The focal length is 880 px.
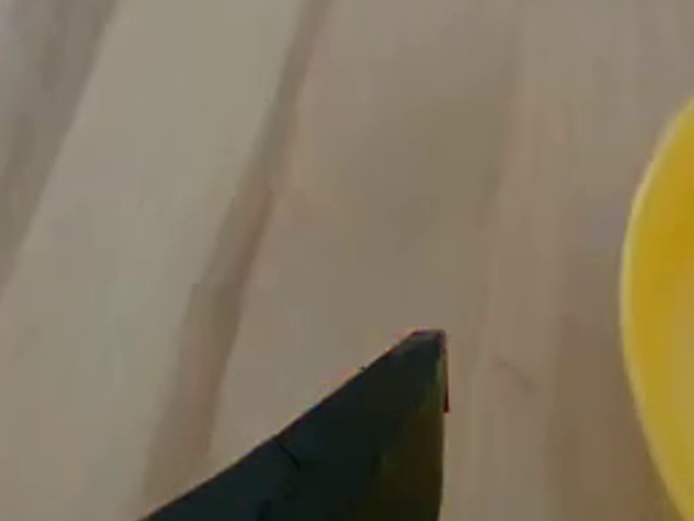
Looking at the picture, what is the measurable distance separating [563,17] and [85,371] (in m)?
0.13

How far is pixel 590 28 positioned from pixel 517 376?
3.46 inches

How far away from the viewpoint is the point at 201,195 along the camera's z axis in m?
0.19

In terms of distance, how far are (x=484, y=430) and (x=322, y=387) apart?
32 mm

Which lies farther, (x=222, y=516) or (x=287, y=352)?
(x=287, y=352)

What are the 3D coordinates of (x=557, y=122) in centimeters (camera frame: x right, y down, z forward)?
(4.8, -3.1, 19.2)

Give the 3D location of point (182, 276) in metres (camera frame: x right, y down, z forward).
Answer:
(-0.032, 0.003, 0.186)

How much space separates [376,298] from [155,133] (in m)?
0.06

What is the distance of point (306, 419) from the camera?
3.18 inches

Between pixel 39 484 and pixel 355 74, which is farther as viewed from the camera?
pixel 355 74

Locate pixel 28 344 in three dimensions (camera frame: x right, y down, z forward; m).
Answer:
(-0.060, 0.016, 0.184)

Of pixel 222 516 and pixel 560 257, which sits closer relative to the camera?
pixel 222 516

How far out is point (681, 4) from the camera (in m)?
0.20

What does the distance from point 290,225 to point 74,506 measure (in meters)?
0.07

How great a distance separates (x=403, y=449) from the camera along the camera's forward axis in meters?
0.08

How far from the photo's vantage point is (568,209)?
0.602 ft

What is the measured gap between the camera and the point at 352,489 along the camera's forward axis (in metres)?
0.07

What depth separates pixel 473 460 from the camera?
0.544ft

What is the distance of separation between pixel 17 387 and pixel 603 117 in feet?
0.43

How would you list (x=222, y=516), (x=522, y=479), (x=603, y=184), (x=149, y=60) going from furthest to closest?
(x=149, y=60), (x=603, y=184), (x=522, y=479), (x=222, y=516)

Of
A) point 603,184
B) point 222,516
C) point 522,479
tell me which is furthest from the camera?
point 603,184

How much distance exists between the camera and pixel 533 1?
20.6 cm

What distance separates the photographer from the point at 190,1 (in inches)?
8.40
